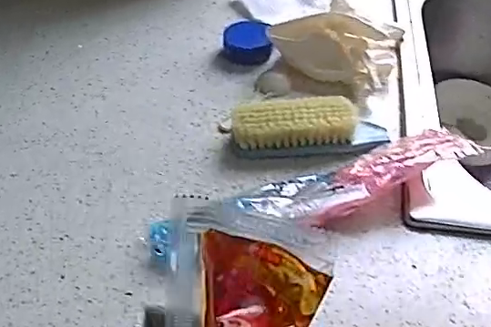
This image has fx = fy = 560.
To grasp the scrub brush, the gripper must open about 4 cm.
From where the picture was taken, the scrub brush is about 39 cm away.
